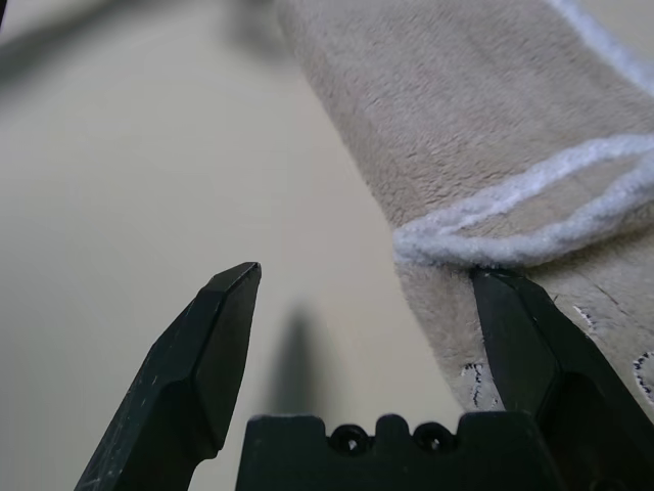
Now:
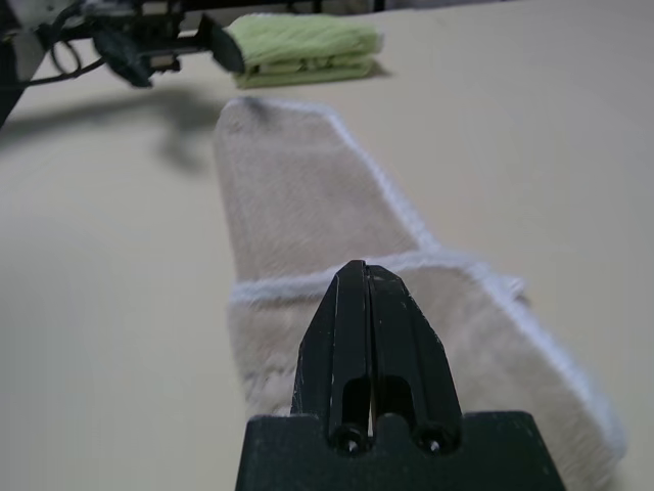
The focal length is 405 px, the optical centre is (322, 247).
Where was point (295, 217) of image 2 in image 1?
[446, 103]
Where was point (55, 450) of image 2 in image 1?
out of view
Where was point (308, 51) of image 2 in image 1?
out of view
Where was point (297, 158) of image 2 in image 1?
[413, 11]
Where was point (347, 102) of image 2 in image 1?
out of view
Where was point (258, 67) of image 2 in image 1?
out of view
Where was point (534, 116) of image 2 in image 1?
out of view
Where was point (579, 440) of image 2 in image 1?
out of view
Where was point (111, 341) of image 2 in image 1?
hidden
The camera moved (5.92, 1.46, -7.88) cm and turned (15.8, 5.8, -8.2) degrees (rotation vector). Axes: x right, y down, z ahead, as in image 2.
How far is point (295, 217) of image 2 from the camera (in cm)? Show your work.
Same point in image 1: (446, 103)
Lens distortion: small
Without the rotation = (446, 103) rotated by (-15.8, -5.8, 8.2) degrees = (407, 237)
Parallax in x = 407 - 295 = 112 px
Pixels from centre = 407 - 322 = 85 px
Depth = (focal length * move right - pixels from centre * move ahead) / parallax = (405 * 5.92 - 85 * (-7.88)) / 112 = (2397.6 - (-669.8)) / 112 = 3067.4 / 112 = 27.4 cm
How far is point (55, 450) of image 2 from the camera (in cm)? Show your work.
Same point in image 1: out of view, so can't triangulate
Estimated depth ~ 17.0 cm
